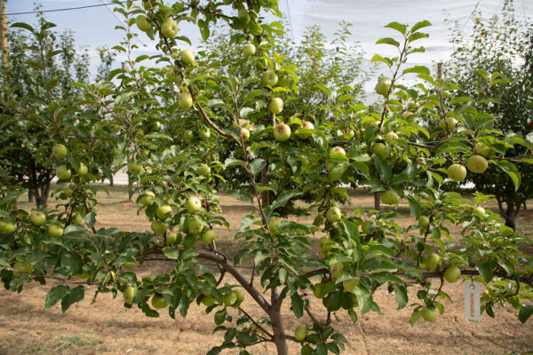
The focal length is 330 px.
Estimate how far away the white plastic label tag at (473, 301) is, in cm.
164.6
